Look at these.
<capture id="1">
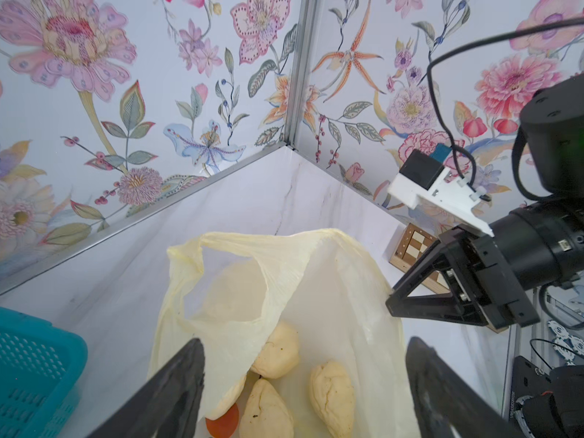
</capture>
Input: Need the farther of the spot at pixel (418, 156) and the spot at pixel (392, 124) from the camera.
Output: The spot at pixel (392, 124)
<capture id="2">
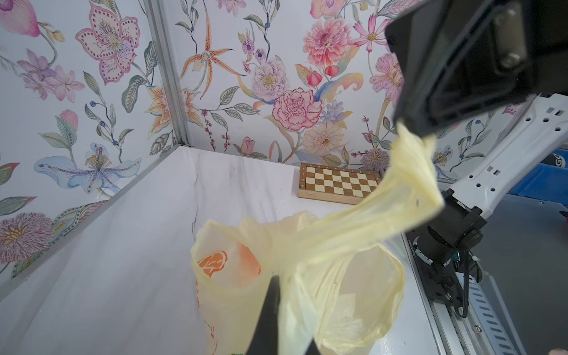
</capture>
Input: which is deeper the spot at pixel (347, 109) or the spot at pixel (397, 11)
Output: The spot at pixel (347, 109)
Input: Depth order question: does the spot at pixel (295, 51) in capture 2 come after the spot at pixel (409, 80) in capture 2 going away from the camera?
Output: Yes
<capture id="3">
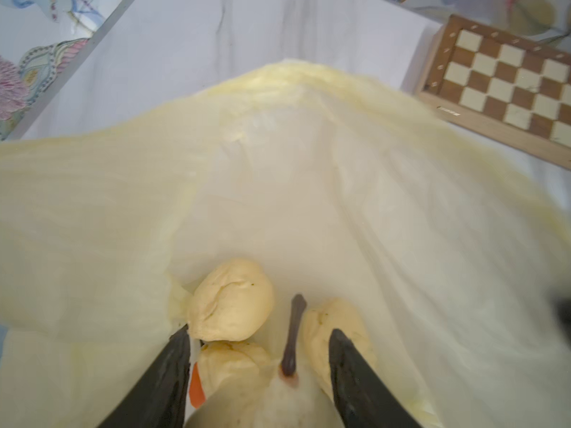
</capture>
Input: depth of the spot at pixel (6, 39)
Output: ~278 millimetres
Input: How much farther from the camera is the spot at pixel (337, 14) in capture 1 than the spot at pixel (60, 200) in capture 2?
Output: 127 millimetres
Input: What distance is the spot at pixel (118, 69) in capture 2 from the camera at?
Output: ~521 millimetres
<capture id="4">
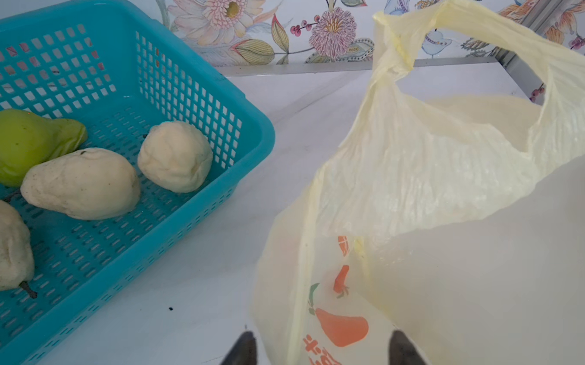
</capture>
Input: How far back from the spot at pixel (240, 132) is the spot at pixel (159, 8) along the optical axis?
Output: ~104 millimetres
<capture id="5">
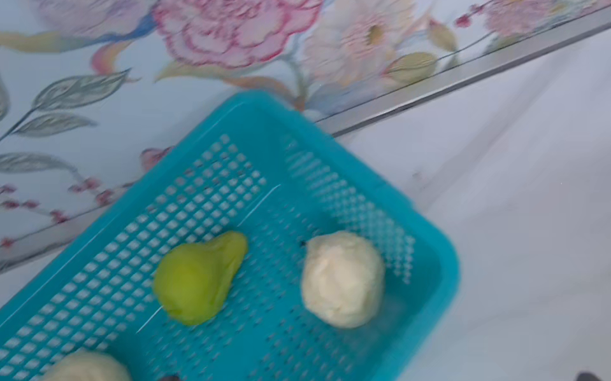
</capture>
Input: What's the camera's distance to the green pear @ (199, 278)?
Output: ~395 millimetres
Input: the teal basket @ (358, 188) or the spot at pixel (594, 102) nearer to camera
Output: The teal basket @ (358, 188)
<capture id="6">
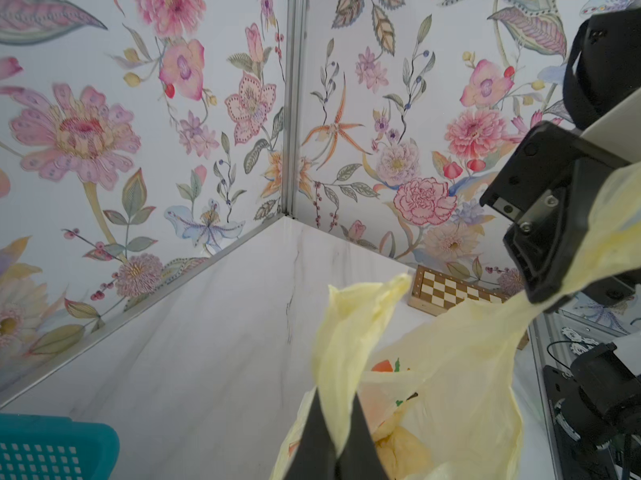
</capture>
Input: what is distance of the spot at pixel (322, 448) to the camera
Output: ~64 millimetres
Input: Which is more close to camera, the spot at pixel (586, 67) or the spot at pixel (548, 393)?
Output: The spot at pixel (586, 67)
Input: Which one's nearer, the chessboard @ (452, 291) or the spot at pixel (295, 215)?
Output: The chessboard @ (452, 291)
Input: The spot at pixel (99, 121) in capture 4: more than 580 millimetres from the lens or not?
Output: No
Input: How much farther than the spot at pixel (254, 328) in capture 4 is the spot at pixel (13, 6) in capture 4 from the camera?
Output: ~82 millimetres
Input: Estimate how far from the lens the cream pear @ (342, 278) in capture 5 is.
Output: ~339 millimetres
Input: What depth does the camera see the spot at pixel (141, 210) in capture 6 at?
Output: ~534 millimetres
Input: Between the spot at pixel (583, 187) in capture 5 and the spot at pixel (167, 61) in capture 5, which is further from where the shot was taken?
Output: The spot at pixel (167, 61) in capture 5
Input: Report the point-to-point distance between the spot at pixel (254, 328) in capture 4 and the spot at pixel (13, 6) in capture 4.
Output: ~438 millimetres
